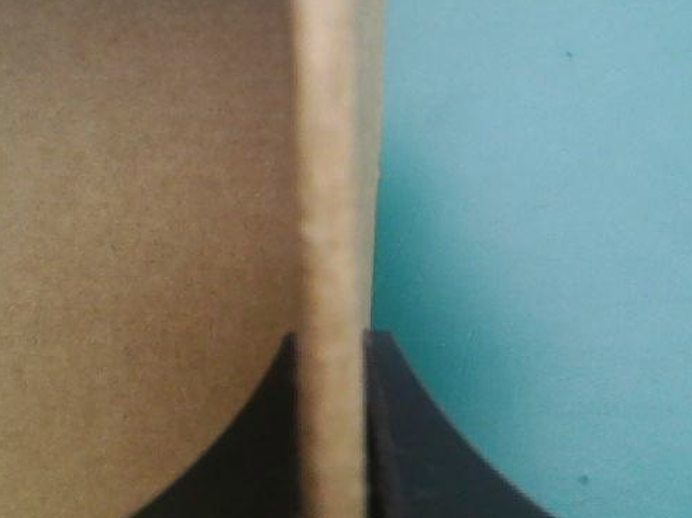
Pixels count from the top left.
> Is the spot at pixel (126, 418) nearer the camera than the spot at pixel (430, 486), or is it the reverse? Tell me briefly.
The spot at pixel (430, 486) is nearer.
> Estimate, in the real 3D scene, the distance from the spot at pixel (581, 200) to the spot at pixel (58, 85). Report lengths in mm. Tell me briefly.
Approximately 215 mm.
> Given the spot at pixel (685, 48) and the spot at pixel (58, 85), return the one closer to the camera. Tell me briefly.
It looks like the spot at pixel (58, 85) is nearer.
